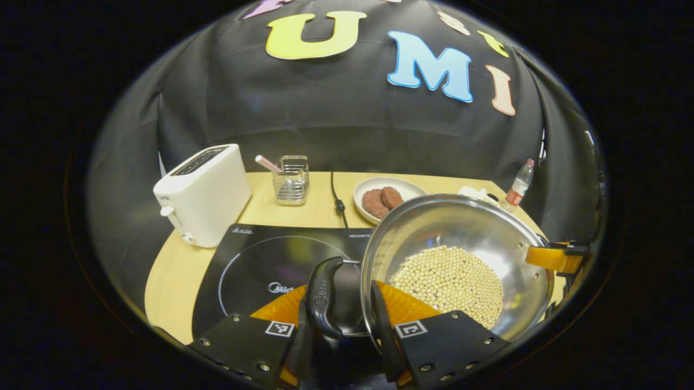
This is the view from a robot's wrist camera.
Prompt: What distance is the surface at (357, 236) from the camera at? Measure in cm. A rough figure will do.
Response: Roughly 29 cm.

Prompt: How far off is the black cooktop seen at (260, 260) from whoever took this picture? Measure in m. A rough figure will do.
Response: Roughly 0.23 m.

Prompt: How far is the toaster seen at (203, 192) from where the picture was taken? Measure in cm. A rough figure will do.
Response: Roughly 24 cm.

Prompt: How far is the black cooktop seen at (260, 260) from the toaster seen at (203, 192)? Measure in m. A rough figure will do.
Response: Roughly 0.18 m.

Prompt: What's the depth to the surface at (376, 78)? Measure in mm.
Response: Roughly 438 mm.

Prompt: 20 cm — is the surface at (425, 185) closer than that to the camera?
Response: No.

